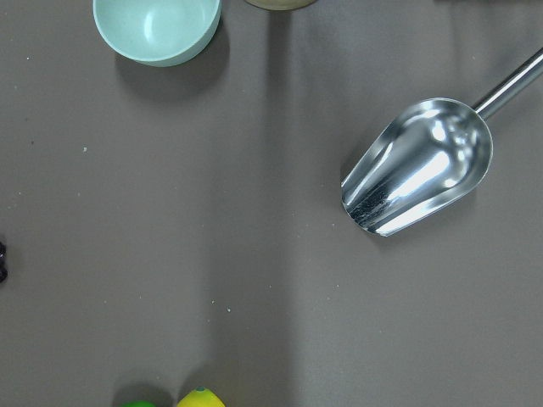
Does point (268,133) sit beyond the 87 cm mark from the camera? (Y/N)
N
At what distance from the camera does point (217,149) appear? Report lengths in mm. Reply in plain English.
Looking through the camera, point (217,149) is about 434 mm away.
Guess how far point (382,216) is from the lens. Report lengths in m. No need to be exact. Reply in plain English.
From the viewpoint of this photo, point (382,216) is 0.39 m away.
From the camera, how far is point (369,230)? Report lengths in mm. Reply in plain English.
The camera is separated from point (369,230) by 397 mm.
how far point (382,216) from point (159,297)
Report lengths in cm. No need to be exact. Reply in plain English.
The straight-line distance between point (382,216) and point (159,297) is 25 cm.
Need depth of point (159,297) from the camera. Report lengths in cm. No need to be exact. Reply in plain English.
Looking through the camera, point (159,297) is about 43 cm away.
